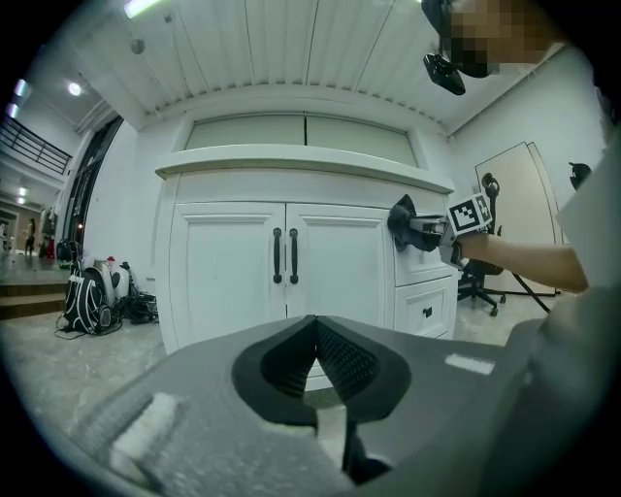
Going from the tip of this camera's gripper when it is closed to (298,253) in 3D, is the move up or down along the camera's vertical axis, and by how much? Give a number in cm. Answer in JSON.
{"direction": "up", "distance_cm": 3.4}

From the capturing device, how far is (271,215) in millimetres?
321

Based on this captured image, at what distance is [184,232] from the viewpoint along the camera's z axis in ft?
0.91

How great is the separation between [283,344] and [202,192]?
1.242ft

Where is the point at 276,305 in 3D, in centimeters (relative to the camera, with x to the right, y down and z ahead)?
(-7.9, 13.2, 30.2)

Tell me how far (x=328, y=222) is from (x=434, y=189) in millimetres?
436

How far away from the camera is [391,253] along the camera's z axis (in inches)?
14.48

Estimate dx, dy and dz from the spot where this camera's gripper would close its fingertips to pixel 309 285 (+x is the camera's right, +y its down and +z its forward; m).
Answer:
(-0.015, 0.038, 0.210)

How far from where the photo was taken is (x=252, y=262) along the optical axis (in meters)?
0.30

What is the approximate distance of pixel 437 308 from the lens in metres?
0.39

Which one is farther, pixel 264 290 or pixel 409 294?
pixel 409 294

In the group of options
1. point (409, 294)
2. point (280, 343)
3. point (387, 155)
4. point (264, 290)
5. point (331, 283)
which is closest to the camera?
point (280, 343)

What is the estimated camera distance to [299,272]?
1.042 feet

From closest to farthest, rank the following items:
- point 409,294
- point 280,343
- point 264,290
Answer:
point 280,343 < point 264,290 < point 409,294

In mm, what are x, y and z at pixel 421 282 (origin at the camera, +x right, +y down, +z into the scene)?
(337, 117, 382)

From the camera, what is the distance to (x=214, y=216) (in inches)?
11.60

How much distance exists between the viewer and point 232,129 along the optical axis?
4.931 feet

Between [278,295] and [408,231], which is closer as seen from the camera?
[278,295]

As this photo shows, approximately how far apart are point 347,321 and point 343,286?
0.809 ft

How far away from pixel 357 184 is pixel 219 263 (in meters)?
0.39

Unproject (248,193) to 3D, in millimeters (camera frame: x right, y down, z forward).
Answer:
(-147, -120, 315)

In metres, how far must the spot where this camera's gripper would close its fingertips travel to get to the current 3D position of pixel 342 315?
0.25

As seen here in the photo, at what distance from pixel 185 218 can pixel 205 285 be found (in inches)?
6.44

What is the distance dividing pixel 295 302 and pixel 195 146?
2.38 meters

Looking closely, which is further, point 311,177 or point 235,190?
point 311,177

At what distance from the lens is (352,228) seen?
35.8 centimetres

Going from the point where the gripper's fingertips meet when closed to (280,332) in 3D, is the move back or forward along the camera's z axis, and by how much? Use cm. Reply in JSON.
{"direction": "back", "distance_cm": 2.8}
